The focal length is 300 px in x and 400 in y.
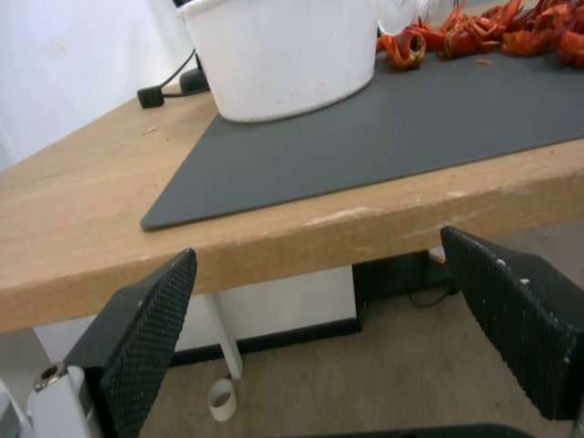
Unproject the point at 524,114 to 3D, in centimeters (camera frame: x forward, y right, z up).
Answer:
(18.4, 14.7, 5.1)

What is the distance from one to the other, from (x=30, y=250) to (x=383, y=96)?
28.3cm

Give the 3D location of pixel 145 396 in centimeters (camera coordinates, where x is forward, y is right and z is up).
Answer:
(8.2, -4.1, -3.7)

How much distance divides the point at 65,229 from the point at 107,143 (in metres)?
0.195

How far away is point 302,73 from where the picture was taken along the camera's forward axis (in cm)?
26.0

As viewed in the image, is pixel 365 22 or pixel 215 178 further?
pixel 365 22

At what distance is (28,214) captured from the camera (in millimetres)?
218

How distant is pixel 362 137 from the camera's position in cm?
20.8

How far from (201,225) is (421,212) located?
109 millimetres

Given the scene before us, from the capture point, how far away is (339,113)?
0.259m

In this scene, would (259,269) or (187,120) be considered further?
(187,120)

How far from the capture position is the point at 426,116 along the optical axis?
21.5 cm

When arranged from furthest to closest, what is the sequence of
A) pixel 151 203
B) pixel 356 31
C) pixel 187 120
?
pixel 187 120 > pixel 356 31 > pixel 151 203

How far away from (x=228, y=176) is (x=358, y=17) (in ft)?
0.539

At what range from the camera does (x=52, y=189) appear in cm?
25.3

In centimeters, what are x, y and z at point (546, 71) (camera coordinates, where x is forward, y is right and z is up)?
(24.0, 21.0, 9.3)

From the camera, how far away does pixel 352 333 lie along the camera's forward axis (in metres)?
1.142

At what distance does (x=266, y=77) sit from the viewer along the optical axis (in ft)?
0.862

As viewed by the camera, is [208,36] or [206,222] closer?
[206,222]

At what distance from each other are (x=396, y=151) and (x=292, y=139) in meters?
0.085

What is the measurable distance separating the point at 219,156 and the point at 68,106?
75.2 cm

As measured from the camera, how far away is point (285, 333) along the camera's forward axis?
1147 millimetres

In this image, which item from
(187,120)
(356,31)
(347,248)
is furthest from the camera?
(187,120)
